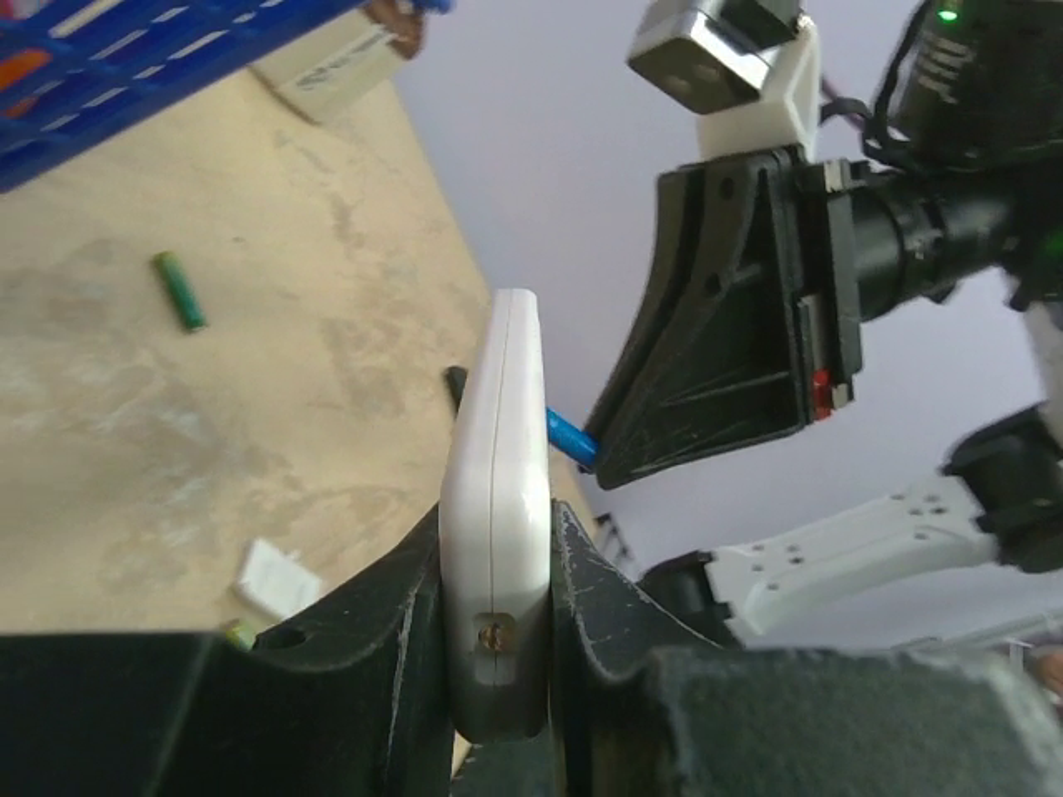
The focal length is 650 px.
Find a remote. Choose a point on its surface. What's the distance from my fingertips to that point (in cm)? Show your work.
Where the fingertips would meet: at (506, 510), depth ≈ 14.8 cm
Remote: at (497, 498), depth ≈ 9.2 cm
Forward = object depth - fingertip depth = 9.2 - 14.8 = -5.6 cm
Right of the fingertips ≈ 0.2 cm
Down from the fingertips ≈ -1.1 cm
Straight-line distance = √(forward² + right² + down²) = √((-5.6)² + 0.2² + (-1.1)²) = 5.7 cm
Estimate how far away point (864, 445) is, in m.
0.759
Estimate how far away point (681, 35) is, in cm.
20.9
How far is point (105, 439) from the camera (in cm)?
26.8
